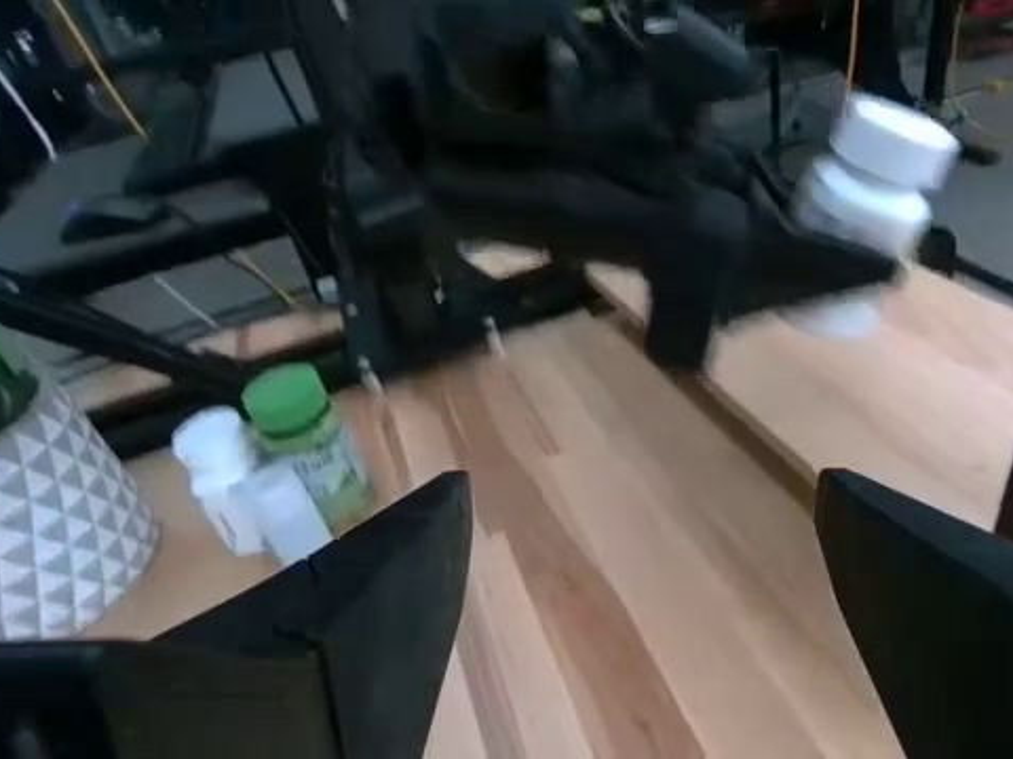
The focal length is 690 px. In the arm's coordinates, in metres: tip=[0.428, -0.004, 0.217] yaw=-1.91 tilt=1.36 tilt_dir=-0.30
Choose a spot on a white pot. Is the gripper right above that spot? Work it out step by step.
White pot: pixel (15, 528)
Spot straight below the gripper: below the image
Offset right in the image: about -0.342 m
Offset up in the image: about 0.173 m
Image right, in the arm's axes = (cos(yaw), sin(yaw)) = (cos(-1.91), sin(-1.91)) = (-0.333, -0.943)
Image up, in the arm's axes = (-sin(yaw), cos(yaw)) = (0.943, -0.333)
Move = offset right * image right + offset up * image up = -0.342 * (-0.333, -0.943) + 0.173 * (0.943, -0.333) = (0.277, 0.265) m
Target = tip + move = (0.428, -0.004) + (0.277, 0.265) = (0.705, 0.261) m
Length of the move = sqrt(0.277^2 + 0.265^2) = 0.383 m
Lined up (within 0.02 m)? 0.383 >= 0.02, so no
